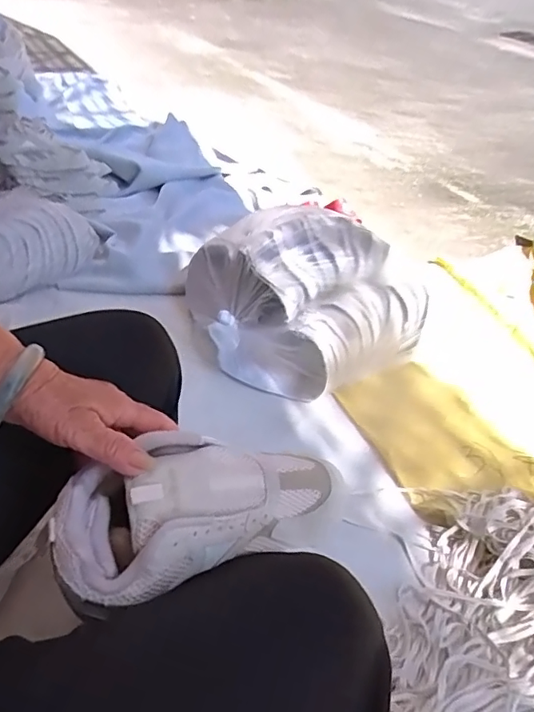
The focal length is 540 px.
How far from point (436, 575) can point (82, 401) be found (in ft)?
2.028

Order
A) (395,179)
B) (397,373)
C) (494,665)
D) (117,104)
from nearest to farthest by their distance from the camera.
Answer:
(494,665), (397,373), (395,179), (117,104)

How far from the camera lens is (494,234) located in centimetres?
170.2

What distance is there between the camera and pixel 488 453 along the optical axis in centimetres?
94.3

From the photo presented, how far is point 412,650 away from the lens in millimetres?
683

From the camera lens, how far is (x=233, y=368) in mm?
1038

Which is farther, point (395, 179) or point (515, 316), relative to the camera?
point (395, 179)

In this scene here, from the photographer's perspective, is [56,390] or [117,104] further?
[117,104]

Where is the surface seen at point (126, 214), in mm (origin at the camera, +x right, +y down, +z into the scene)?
(-369, -371, 1409)

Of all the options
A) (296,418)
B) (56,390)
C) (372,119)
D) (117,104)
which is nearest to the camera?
(56,390)

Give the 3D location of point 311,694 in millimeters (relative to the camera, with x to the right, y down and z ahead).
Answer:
(26, 199, 315)

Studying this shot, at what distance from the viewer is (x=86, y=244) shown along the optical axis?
121.8 cm

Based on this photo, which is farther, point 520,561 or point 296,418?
point 296,418

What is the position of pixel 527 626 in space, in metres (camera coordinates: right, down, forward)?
(0.332, 0.344, 0.683)

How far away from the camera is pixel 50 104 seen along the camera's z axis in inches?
79.09

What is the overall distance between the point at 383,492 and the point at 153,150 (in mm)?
1297

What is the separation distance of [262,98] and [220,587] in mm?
2644

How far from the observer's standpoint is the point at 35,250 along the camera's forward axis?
3.751 ft

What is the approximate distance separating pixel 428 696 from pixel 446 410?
1.692 ft

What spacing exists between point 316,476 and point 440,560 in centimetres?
45.0

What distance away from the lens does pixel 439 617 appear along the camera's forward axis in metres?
0.713

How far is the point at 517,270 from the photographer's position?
147.8 centimetres

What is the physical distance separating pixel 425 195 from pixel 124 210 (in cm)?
108.8
